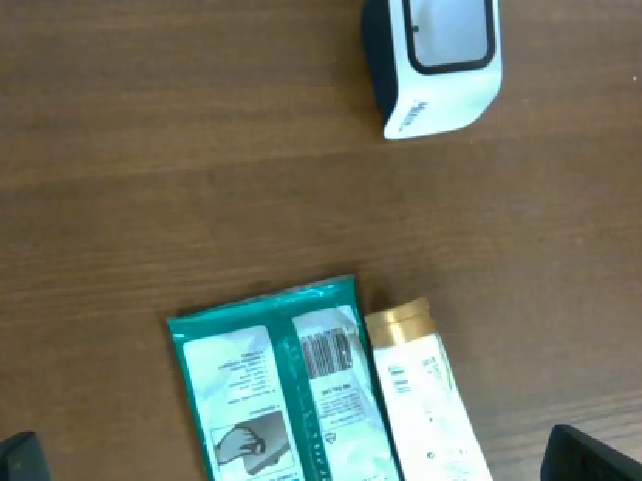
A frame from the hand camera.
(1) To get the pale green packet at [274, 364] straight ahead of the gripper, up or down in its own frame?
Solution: The gripper should go down.
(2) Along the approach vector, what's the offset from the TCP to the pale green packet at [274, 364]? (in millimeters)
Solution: Around 227 millimeters to go.
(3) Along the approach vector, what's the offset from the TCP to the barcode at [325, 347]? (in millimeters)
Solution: Around 242 millimeters to go.
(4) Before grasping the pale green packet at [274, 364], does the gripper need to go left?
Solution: Yes.
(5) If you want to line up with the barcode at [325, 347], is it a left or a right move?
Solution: Right, as far as I can tell.
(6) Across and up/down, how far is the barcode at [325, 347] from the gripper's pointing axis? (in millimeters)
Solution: Move the gripper 19 millimeters to the right and 137 millimeters down.
